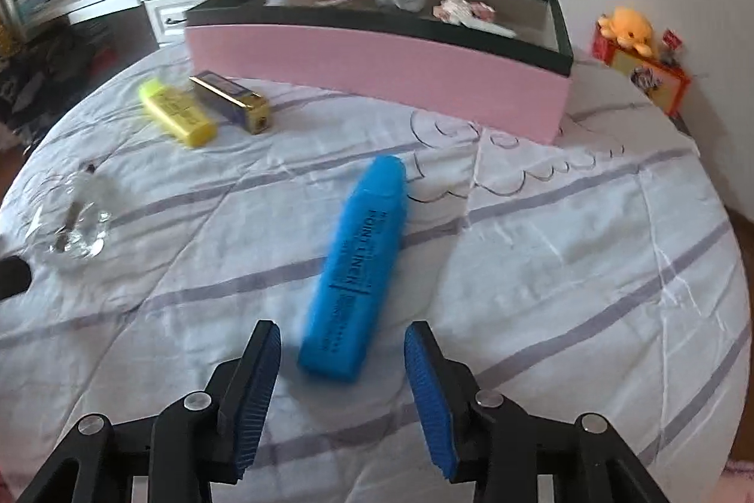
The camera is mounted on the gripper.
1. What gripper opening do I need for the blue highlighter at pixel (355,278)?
The physical width of the blue highlighter at pixel (355,278) comes out to 2.3 cm.
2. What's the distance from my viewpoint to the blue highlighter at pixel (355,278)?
The distance between the lens and the blue highlighter at pixel (355,278) is 12.5 cm.
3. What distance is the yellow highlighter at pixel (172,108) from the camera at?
The z-distance from the camera to the yellow highlighter at pixel (172,108) is 21.4 cm.
